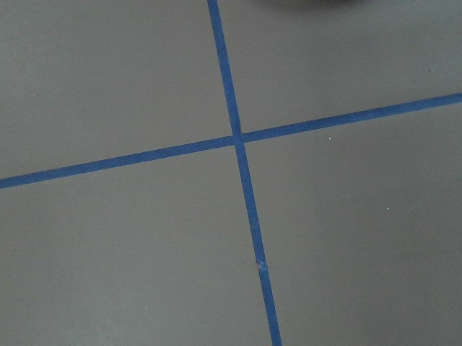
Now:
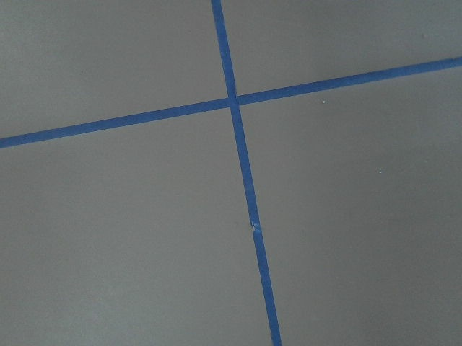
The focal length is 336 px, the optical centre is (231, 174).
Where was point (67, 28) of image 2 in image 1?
[69, 67]
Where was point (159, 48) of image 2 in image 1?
[163, 86]
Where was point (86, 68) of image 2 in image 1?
[89, 107]
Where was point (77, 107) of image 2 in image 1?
[80, 146]
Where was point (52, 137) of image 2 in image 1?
[55, 176]
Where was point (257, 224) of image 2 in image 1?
[263, 262]
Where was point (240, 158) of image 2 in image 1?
[245, 196]
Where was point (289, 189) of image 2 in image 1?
[296, 226]
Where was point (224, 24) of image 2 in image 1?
[228, 61]
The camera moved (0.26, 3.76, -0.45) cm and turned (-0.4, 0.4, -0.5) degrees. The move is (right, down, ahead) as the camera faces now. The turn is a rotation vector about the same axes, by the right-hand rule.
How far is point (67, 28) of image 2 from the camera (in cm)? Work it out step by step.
Same point in image 1: (69, 67)
Lens distortion: small
Without the rotation = (69, 67) rotated by (0.4, -0.4, 0.5) degrees = (67, 63)
Shift in y = 63 - 28 = 35 px
Pixels from centre = 63 - 174 = -111 px
Depth = (focal length · move down - pixels from centre · move ahead) / shift = (336 · 3.76 - (-111) · (-0.45)) / 35 = (1263.36 - 49.95) / 35 = 1213.41 / 35 = 34.7 cm
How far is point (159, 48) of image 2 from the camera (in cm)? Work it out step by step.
Same point in image 1: (163, 86)
Lens distortion: small
Without the rotation = (163, 86) rotated by (0.4, -0.4, 0.5) degrees = (161, 83)
Shift in y = 83 - 48 = 35 px
Pixels from centre = 83 - 174 = -91 px
Depth = (focal length · move down - pixels from centre · move ahead) / shift = (336 · 3.76 - (-91) · (-0.45)) / 35 = (1263.36 - 40.95) / 35 = 1222.41 / 35 = 34.9 cm
